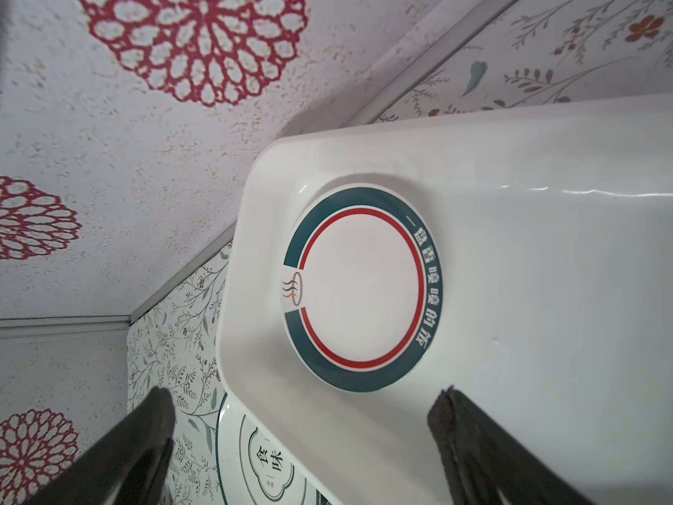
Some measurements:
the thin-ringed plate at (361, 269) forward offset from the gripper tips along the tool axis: 18 centimetres.
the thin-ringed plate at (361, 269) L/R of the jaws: Right.
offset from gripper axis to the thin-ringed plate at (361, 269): 5 centimetres to the right / 5 centimetres down.
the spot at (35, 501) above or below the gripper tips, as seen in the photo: Below.
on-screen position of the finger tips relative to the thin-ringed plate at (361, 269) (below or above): Below.
